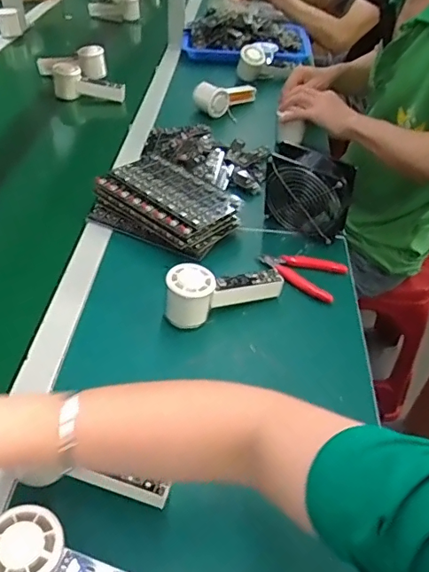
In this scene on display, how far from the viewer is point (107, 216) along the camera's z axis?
2.427ft

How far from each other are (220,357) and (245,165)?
401 mm

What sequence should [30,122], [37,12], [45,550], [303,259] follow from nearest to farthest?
[45,550]
[303,259]
[30,122]
[37,12]

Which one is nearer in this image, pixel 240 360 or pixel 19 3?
pixel 240 360

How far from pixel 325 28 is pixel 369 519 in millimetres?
1451

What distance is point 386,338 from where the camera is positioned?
5.012ft

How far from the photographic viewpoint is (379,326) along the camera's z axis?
151.0 cm

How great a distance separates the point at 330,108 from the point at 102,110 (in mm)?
516

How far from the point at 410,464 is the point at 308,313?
365 mm

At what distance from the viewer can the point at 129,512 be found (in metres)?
0.435

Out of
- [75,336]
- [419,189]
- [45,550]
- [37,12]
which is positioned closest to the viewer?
[45,550]

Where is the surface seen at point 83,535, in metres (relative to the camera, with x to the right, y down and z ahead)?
(-0.110, 0.210, 0.418)

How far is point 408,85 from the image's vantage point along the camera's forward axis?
82.1cm

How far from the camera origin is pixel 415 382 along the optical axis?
1231mm

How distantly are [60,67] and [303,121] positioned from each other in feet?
1.694

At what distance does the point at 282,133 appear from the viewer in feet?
3.072

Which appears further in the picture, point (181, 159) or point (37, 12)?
point (37, 12)

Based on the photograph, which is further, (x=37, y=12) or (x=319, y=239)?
(x=37, y=12)

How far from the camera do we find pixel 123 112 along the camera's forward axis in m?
1.084

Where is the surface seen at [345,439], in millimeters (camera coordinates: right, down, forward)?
(81, 95, 308)

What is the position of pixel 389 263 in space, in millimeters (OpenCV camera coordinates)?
(347, -44, 986)

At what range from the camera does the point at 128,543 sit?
0.419 meters

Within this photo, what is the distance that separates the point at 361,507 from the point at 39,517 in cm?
24.2
